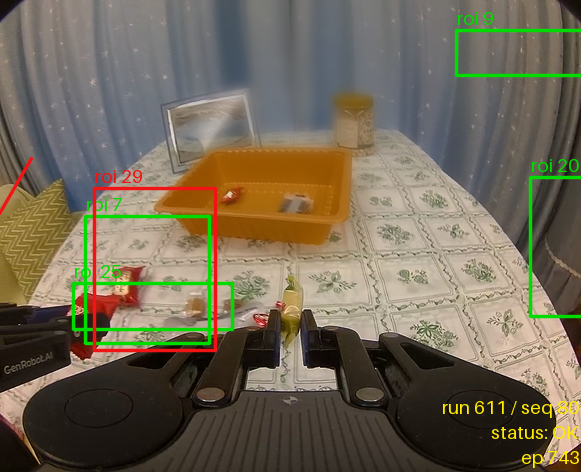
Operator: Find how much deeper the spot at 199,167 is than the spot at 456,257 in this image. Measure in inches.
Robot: Approximately 5.0 in.
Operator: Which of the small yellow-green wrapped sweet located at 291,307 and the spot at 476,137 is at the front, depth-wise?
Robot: Going with the small yellow-green wrapped sweet located at 291,307.
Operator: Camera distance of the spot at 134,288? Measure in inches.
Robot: It's about 11.9 in away.
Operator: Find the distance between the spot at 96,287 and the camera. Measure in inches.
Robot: I'd say 12.9 in.
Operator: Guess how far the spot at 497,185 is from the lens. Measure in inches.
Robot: The depth is 37.7 in.
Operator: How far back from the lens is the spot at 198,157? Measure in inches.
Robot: It's roughly 22.6 in from the lens.
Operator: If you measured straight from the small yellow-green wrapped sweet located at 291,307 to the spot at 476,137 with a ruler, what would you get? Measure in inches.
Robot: Best guess: 38.1 in.
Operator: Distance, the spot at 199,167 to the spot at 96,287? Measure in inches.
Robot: Straight line: 10.5 in.
